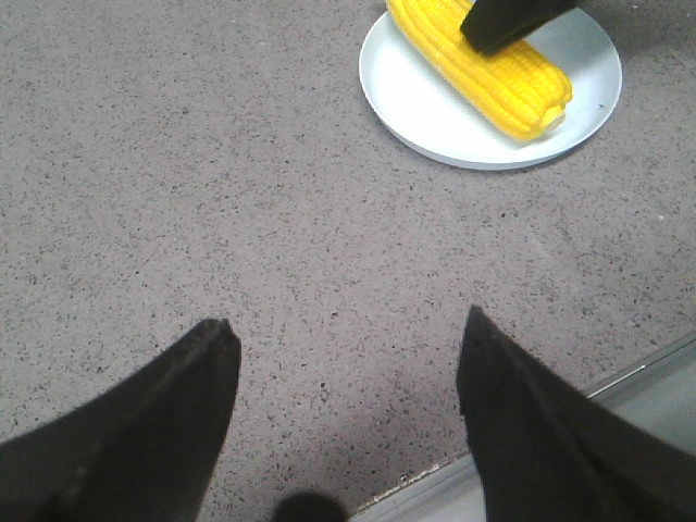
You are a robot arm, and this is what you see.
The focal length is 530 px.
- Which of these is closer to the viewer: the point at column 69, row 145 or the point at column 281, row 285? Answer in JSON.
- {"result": "point at column 281, row 285"}
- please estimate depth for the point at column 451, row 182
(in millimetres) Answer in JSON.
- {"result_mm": 357}
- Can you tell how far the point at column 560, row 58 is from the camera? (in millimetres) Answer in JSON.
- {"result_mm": 402}
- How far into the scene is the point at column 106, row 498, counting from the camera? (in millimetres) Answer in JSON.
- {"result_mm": 69}
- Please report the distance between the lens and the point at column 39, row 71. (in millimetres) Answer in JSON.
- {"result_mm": 436}
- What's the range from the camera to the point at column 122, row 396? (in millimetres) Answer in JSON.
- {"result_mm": 82}
